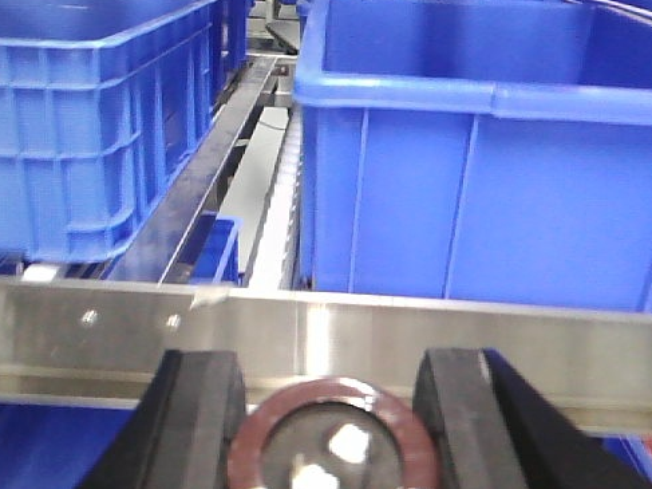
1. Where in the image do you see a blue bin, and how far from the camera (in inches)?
column 530, row 186, 16.1 in
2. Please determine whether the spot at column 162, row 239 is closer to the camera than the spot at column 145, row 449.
no
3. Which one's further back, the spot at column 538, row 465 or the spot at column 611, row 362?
spot at column 611, row 362
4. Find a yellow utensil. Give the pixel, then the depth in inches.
not found
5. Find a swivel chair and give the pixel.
swivel chair not found
